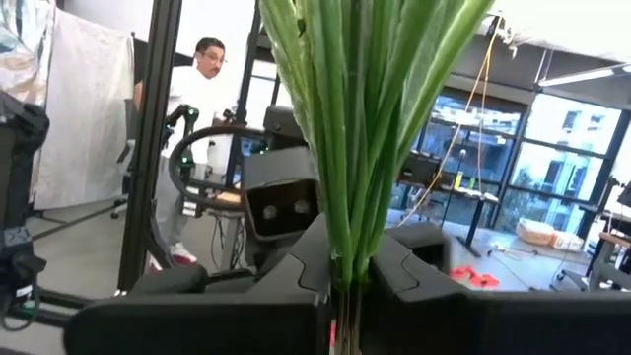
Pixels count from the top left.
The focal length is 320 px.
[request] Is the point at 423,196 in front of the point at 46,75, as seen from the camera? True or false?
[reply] false
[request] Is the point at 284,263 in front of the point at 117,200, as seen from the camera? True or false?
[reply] true
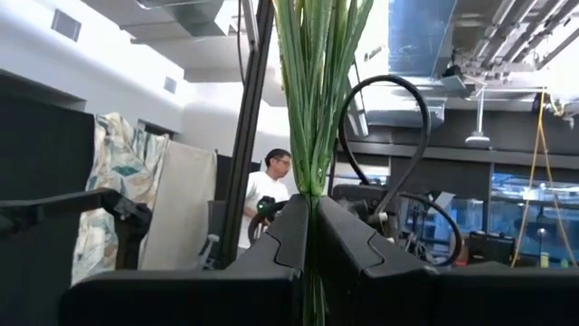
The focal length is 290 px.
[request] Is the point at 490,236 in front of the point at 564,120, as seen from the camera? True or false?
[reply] true
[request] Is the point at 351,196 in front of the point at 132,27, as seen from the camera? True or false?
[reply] true
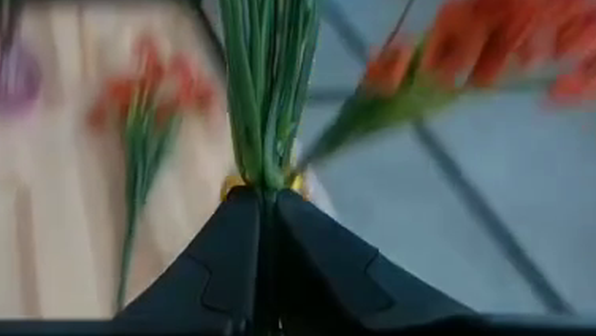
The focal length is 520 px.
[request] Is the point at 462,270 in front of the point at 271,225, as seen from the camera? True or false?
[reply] false
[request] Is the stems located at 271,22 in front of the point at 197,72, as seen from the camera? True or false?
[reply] true
